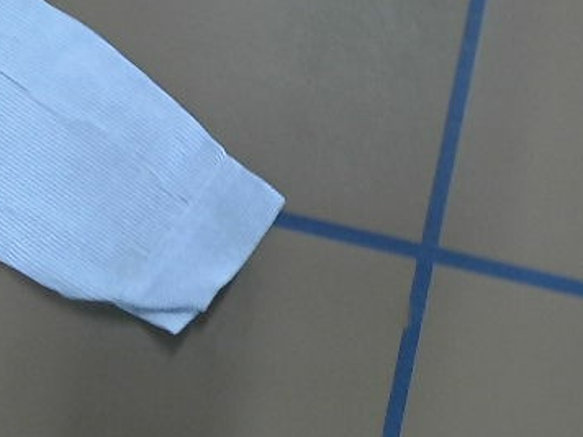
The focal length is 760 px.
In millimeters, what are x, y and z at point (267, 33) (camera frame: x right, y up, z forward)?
(-14, 113, 468)

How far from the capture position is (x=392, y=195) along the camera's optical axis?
448 millimetres

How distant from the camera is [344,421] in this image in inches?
16.54

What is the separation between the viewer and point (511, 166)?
0.453m

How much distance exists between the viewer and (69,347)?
1.400 feet

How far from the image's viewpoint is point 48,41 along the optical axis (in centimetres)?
46.4

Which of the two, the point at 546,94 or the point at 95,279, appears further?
the point at 546,94

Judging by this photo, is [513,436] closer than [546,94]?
Yes

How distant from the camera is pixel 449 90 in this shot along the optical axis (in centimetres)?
46.3

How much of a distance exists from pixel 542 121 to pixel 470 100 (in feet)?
0.150

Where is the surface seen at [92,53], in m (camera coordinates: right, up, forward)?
(-0.119, 0.098, 0.463)

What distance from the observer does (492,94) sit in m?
0.463

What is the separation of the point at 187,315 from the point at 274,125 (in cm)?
12.4

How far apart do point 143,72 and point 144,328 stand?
0.501 feet

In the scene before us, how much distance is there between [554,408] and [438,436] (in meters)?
0.069

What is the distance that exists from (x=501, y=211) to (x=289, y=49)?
162 mm

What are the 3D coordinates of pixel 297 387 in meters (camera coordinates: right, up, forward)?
(0.003, -0.095, 0.424)

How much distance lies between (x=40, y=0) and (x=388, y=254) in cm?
25.9

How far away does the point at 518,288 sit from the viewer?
0.438 metres

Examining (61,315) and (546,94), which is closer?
(61,315)

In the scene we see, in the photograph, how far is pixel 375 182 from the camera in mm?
450
